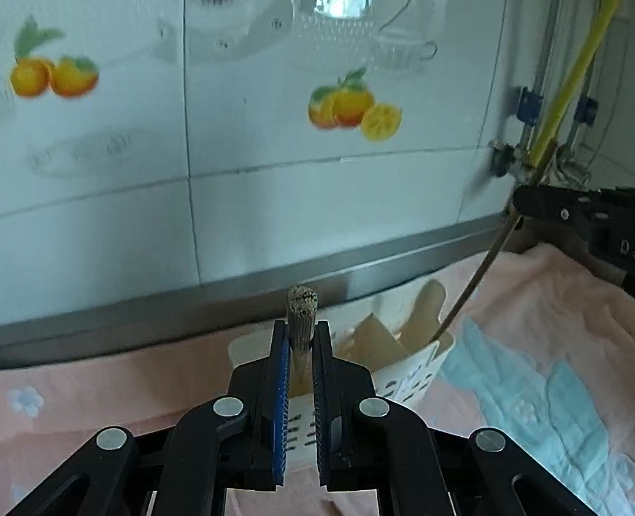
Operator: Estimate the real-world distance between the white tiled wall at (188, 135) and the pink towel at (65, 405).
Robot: 11 inches
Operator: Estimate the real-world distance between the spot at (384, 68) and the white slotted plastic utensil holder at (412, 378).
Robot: 10 inches
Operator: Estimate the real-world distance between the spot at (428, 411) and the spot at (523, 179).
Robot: 12 inches
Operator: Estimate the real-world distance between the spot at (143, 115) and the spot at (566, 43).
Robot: 21 inches
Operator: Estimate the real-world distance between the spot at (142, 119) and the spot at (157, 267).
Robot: 5 inches
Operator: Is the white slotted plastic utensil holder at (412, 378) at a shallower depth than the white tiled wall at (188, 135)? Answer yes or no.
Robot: no
